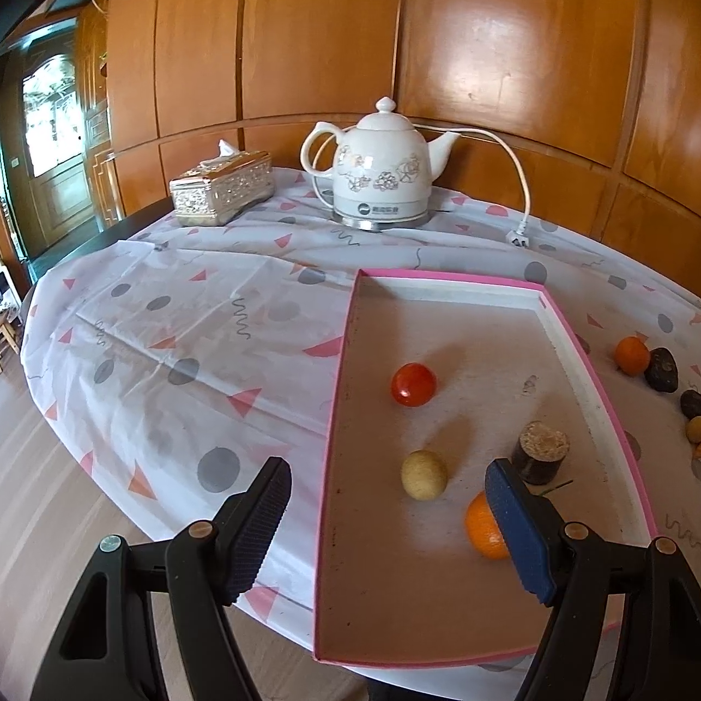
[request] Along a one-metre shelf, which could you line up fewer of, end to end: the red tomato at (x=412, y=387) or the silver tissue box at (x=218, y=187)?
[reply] The silver tissue box
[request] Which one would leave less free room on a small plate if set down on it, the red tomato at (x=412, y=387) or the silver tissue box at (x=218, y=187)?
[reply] The silver tissue box
